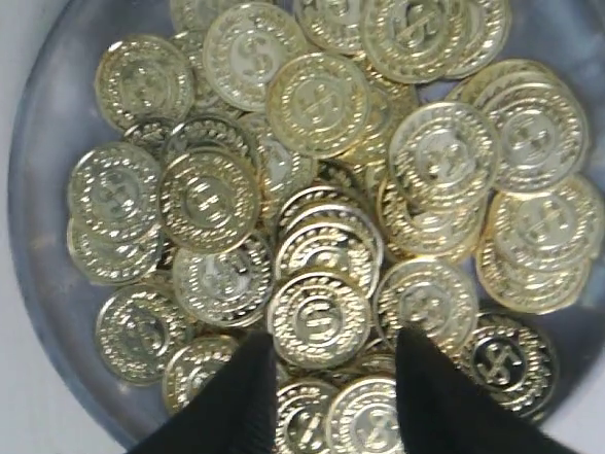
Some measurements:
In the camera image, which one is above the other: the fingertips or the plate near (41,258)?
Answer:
The plate near (41,258).
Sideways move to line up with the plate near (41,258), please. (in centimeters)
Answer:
9.8 cm to the left.
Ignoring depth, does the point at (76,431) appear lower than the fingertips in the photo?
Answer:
Yes.
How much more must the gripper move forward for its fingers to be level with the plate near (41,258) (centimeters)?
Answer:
Roughly 5.9 cm.
